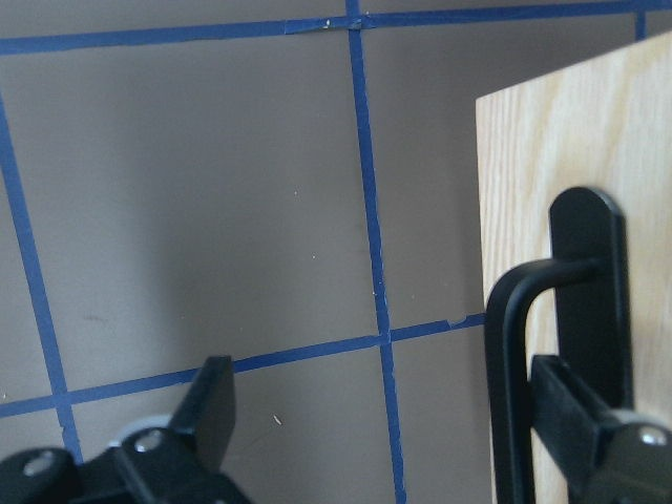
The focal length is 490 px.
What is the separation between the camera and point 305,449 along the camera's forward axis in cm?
38.7

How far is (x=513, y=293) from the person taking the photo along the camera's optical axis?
14.5 cm

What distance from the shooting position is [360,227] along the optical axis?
1.212ft

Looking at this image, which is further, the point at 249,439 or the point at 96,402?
the point at 249,439

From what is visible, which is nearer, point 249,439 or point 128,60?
point 128,60

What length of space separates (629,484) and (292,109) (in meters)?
0.31

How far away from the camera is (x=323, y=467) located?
1.289ft

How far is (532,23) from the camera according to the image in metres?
0.37

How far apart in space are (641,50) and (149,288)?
0.31 metres

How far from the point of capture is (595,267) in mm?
157

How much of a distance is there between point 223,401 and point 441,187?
11.11 inches

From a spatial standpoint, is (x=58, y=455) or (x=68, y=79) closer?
(x=58, y=455)

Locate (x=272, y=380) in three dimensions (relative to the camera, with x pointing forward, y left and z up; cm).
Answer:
(37.3, 5.5, -9.9)

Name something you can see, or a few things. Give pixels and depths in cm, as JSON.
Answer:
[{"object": "long black metal bar handle", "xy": [506, 358], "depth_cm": 14.2}]

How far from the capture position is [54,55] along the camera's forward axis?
1.026ft

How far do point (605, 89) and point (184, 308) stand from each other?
0.963 feet

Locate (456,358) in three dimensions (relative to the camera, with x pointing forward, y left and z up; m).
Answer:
(0.402, -0.091, -0.089)

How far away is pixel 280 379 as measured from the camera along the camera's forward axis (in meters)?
0.38
